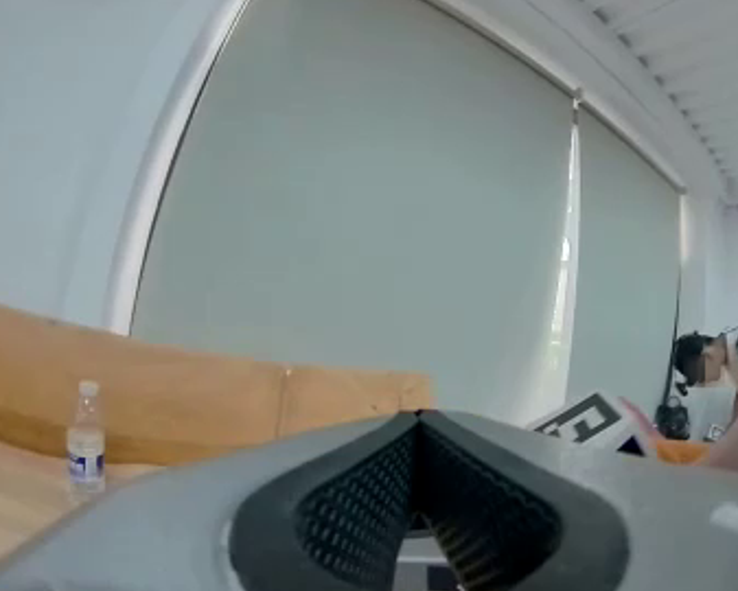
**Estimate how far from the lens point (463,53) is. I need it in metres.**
The camera is 1.258 m from point (463,53).

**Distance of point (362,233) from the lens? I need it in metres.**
Estimated at 1.127 m.

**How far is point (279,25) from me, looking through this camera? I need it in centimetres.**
98.2 cm.

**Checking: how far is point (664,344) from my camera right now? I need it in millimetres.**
2011 mm from the camera.

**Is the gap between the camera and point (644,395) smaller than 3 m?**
Yes.

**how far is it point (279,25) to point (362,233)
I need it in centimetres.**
I get 84.4 cm.

